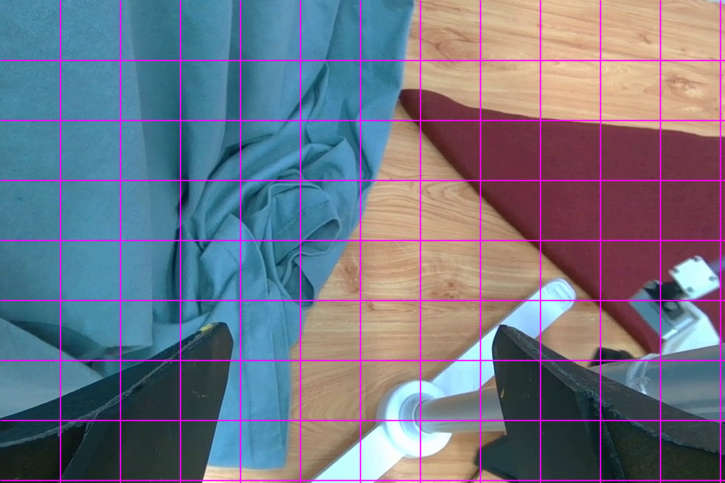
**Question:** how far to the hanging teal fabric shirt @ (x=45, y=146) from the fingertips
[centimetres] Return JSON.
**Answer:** {"answer_cm": 12.7}

